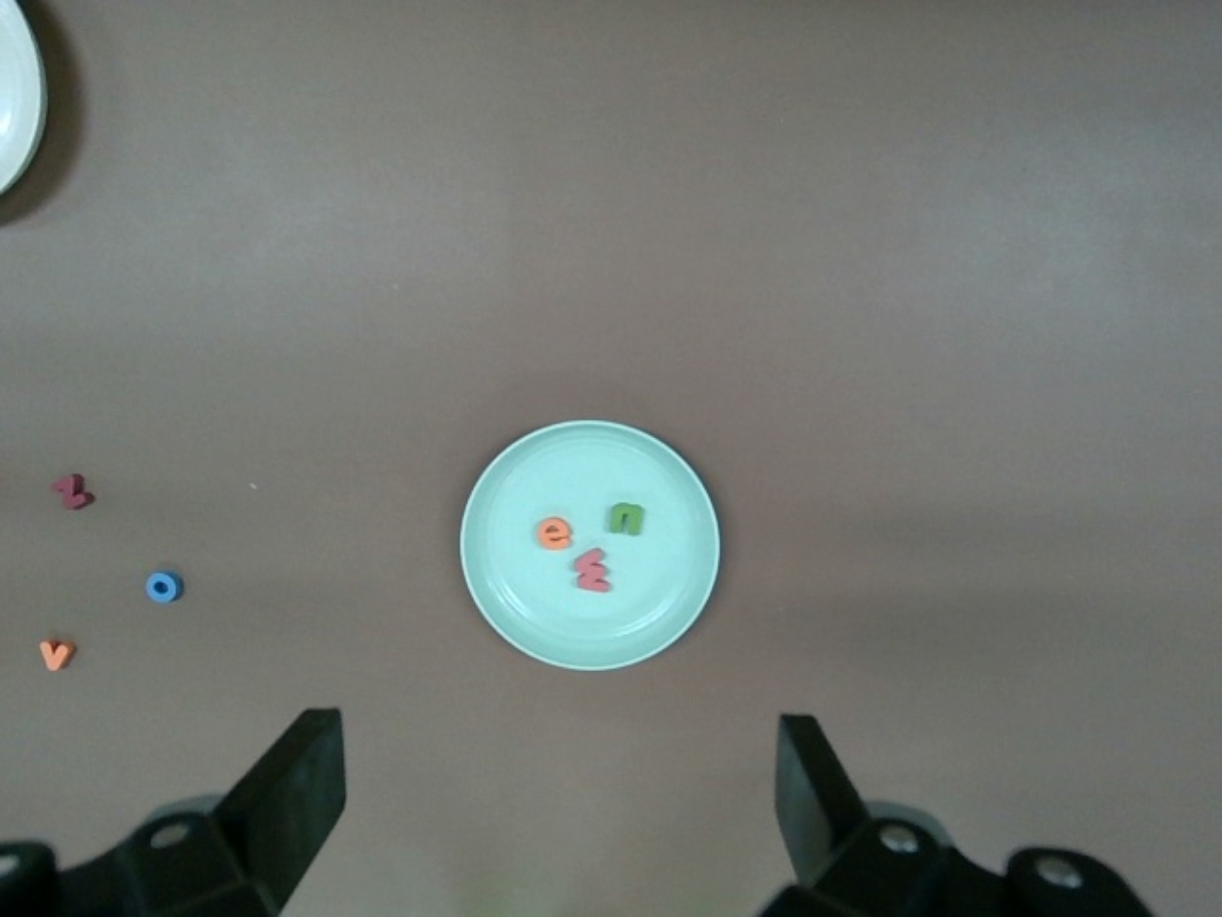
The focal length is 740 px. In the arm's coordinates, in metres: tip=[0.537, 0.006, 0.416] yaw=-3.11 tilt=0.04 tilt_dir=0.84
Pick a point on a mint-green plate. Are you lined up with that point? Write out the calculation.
Mint-green plate: pixel (575, 469)
Spot straight below the gripper: (612, 460)
Gap right in the picture ≈ -0.028 m
Gap up in the picture ≈ -0.007 m
Picture right, in the arm's axes = (cos(yaw), sin(yaw)) = (cos(-3.11), sin(-3.11)) = (-1.000, -0.032)
Picture up, in the arm's axes = (-sin(yaw), cos(yaw)) = (0.032, -1.000)
Move = gap right × picture right + gap up × picture up = -0.028 × (-1.000, -0.032) + (-0.007) × (0.032, -1.000) = (0.028, 0.008) m
New position = tip + move = (0.537, 0.006) + (0.028, 0.008) = (0.565, 0.014) m
Distance to move = √(0.028² + 0.008²) = 0.029 m
Lined up (within 0.02 m)? 0.029 ≥ 0.02, so no
